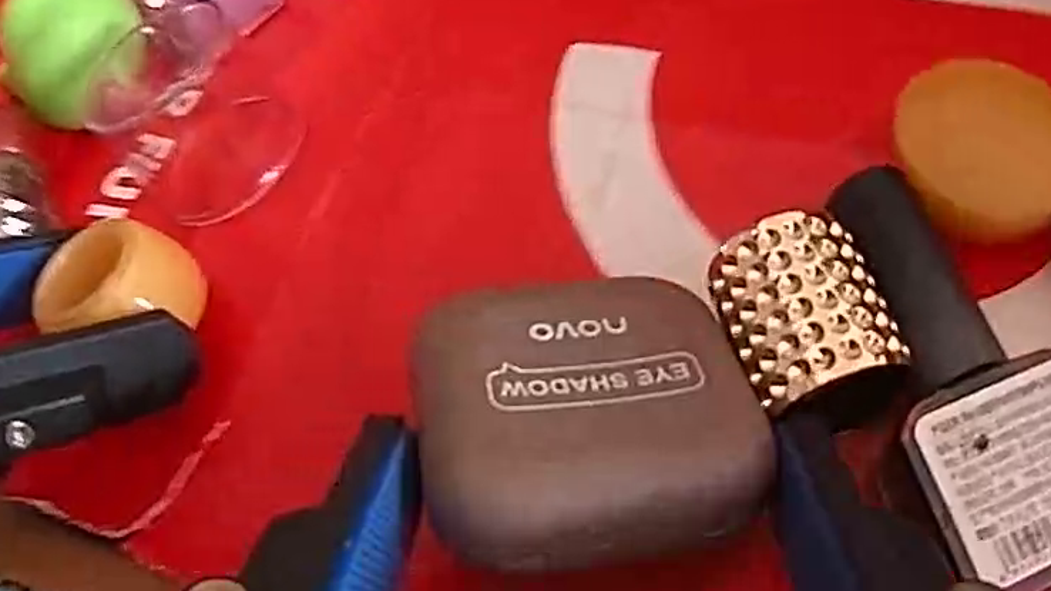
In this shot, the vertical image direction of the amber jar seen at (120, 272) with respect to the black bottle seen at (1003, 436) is up.
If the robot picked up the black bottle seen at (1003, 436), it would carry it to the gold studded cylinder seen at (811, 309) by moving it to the left in the frame.
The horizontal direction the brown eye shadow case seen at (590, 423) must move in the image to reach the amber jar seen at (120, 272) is left.
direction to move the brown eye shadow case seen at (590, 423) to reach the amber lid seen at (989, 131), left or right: right
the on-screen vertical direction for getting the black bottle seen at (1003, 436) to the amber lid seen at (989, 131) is up
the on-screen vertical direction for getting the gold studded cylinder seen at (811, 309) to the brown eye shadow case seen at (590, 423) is down
